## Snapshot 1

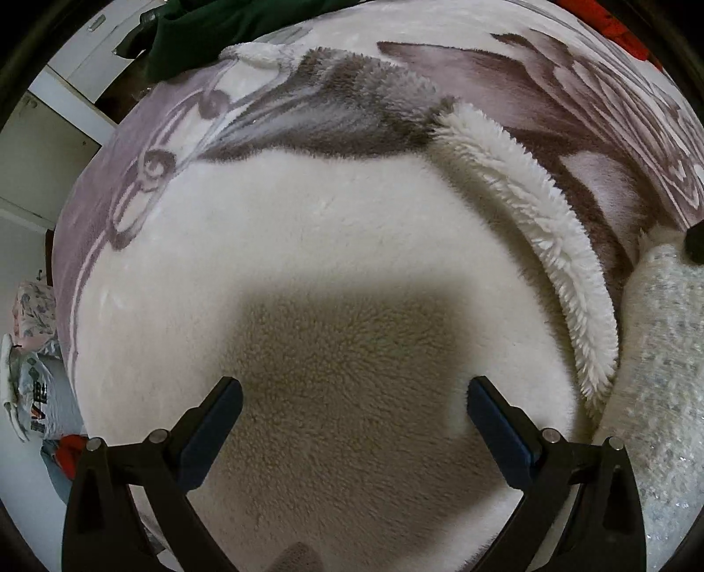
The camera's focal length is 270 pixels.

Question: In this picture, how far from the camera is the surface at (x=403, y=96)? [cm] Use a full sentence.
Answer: The range from the camera to the surface at (x=403, y=96) is 10.6 centimeters.

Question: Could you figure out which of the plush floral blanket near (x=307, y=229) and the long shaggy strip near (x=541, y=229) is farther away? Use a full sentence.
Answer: Checking the plush floral blanket near (x=307, y=229) against the long shaggy strip near (x=541, y=229), the farther from the camera turns out to be the plush floral blanket.

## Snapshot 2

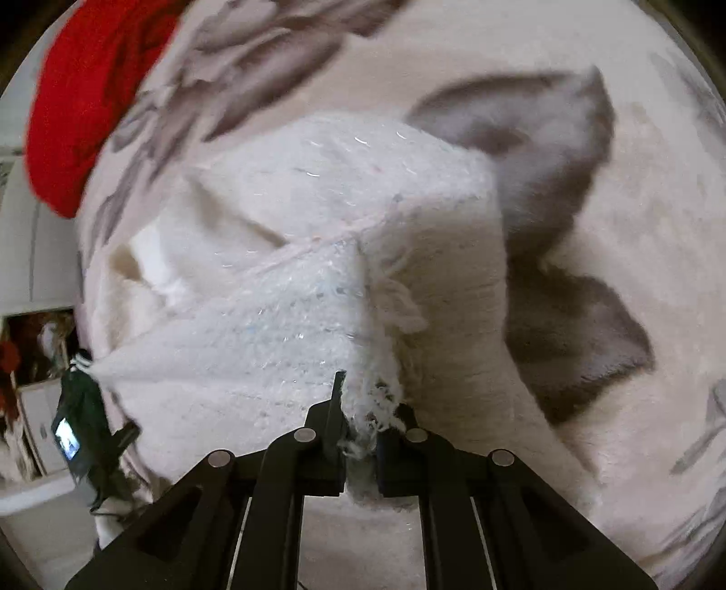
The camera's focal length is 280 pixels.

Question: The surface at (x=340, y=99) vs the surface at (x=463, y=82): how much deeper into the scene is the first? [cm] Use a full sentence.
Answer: In this image, the surface at (x=340, y=99) is behind the surface at (x=463, y=82) by roughly 3.5 centimeters.

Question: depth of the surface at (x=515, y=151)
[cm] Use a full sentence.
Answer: In this image, the depth of the surface at (x=515, y=151) is roughly 12.9 centimeters.

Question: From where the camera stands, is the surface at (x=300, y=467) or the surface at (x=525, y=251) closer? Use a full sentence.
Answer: Of the surface at (x=300, y=467) and the surface at (x=525, y=251), nearest the camera position is the surface at (x=300, y=467).

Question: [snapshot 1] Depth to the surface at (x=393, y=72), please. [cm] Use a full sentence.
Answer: From the lens, the surface at (x=393, y=72) is about 10.7 centimeters away.

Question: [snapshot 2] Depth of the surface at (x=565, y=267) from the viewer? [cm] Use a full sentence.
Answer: The range from the camera to the surface at (x=565, y=267) is 12.7 centimeters.

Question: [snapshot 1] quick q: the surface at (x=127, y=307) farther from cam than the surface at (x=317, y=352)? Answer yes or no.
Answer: Yes

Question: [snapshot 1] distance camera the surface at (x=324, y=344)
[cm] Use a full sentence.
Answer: The z-distance from the camera to the surface at (x=324, y=344) is 11.6 centimeters.

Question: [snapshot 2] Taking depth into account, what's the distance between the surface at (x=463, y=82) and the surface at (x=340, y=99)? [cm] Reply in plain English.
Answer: Straight-line distance, the surface at (x=463, y=82) to the surface at (x=340, y=99): 9.0 centimeters.

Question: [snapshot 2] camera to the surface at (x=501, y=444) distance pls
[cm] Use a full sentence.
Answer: As far as I can tell, the surface at (x=501, y=444) is 12.9 centimeters from the camera.

